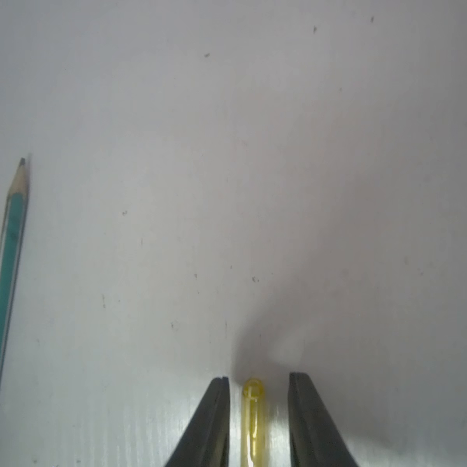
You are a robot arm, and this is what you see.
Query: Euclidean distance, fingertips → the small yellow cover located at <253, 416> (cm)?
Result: I'd put it at 1.4 centimeters.
